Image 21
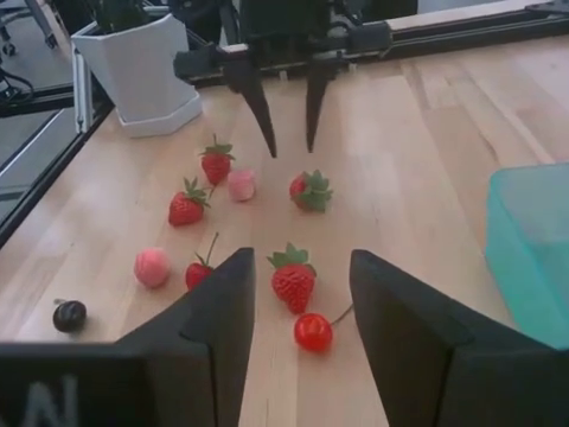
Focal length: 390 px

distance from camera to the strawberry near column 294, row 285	0.278 m.
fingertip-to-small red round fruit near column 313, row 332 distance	0.155 m.
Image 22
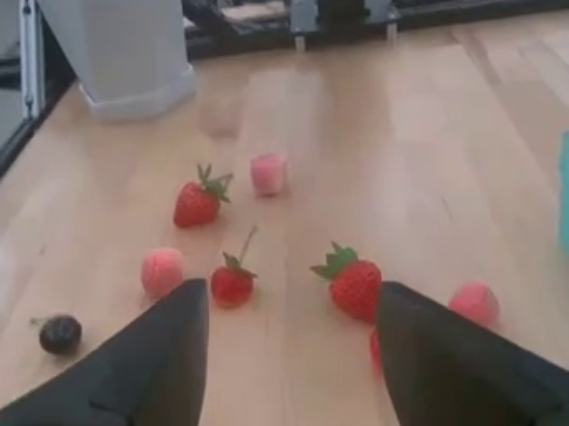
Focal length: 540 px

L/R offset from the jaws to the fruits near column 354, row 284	Right: 0.049 m.
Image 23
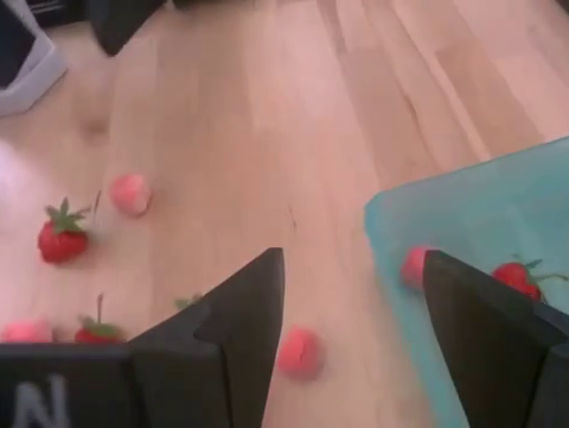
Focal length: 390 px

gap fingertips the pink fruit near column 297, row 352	0.138 m.
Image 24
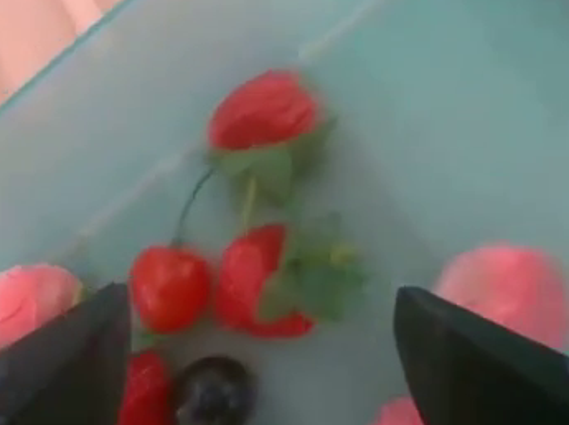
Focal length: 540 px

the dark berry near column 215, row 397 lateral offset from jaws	Left: 0.012 m.
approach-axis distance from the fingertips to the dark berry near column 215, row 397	0.023 m.
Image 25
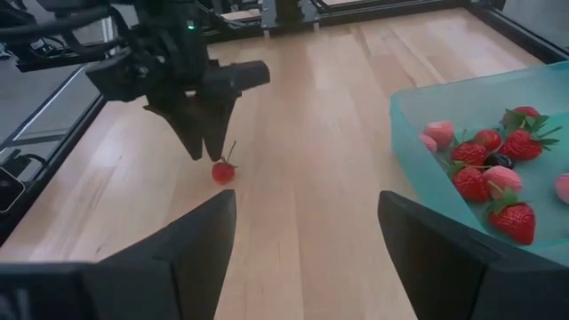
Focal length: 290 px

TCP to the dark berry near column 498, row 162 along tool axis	0.165 m.
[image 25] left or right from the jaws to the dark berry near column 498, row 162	Right.
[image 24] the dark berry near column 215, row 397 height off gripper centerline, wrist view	Down: 0.037 m.
